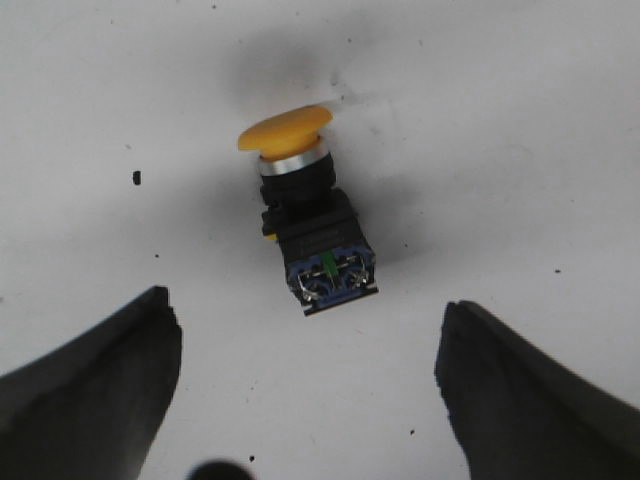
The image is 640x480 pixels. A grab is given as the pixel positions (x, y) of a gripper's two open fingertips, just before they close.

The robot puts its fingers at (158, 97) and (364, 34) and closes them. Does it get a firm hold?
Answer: No

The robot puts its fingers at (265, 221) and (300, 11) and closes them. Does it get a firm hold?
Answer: No

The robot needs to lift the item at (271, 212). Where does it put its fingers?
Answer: [[237, 229], [371, 187]]

